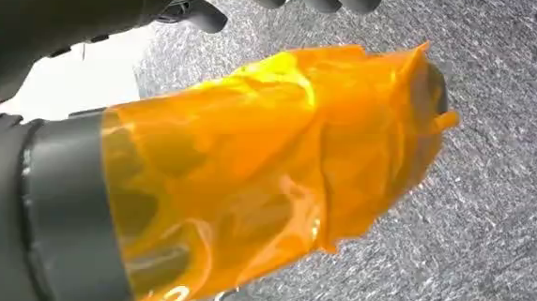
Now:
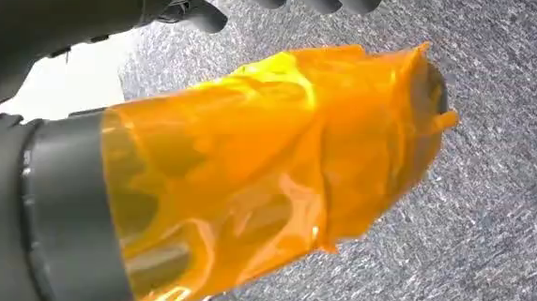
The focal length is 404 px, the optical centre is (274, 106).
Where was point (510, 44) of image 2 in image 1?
[534, 42]
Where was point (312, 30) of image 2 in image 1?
[328, 27]
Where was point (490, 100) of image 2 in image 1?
[512, 100]
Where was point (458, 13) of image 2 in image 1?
[479, 10]
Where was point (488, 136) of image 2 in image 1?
[510, 137]
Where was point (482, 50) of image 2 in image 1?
[504, 48]
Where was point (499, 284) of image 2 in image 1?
[520, 289]
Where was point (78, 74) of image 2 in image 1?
[91, 70]
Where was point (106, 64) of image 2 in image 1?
[121, 60]
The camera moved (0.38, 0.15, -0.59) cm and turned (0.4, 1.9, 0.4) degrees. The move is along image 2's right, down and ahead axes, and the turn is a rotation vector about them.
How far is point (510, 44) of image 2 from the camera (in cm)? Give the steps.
Match in image 1: (534, 42)
Lens distortion: small
Corrected for the turn = (534, 42) rotated by (-0.4, -1.9, -0.4) degrees = (515, 44)
Parallax in x = 515 − 510 = 5 px, too small to triangulate
Depth ≈ 53.9 cm
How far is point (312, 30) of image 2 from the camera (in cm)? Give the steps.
Match in image 1: (328, 27)
Lens distortion: small
Corrected for the turn = (328, 27) rotated by (-0.4, -1.9, -0.4) degrees = (314, 30)
Parallax in x = 314 − 312 = 2 px, too small to triangulate
Depth ≈ 84.5 cm
